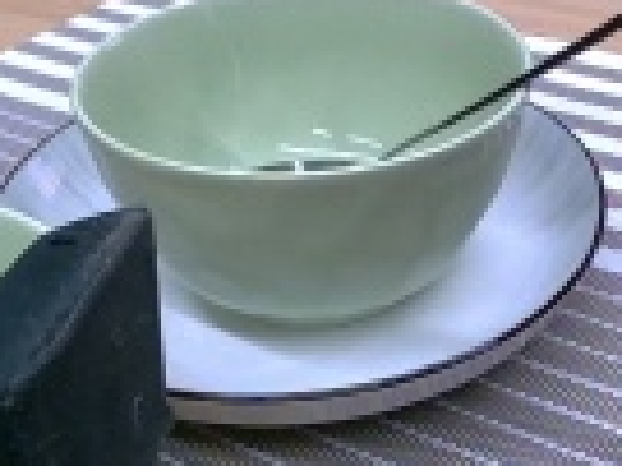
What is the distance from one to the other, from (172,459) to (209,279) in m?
0.046

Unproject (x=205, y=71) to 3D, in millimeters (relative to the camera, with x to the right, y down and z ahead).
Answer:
(-32, -50, 316)

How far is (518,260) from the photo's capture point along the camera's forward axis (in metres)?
0.293

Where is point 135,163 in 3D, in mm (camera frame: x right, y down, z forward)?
(-40, -16, 235)

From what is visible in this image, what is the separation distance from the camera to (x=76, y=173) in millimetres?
330

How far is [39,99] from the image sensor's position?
0.429 metres

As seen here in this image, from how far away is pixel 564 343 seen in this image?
0.906ft

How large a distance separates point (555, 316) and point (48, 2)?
0.341 m

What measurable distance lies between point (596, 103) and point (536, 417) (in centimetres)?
17.7

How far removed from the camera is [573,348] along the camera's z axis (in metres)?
0.275

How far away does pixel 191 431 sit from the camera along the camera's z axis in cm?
26.1

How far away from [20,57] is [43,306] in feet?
1.334

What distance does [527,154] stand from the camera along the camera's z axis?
32.1cm

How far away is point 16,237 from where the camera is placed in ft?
0.625

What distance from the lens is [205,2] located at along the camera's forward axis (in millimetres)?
313

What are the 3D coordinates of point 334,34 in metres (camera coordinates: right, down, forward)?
(0.008, -0.063, 0.319)
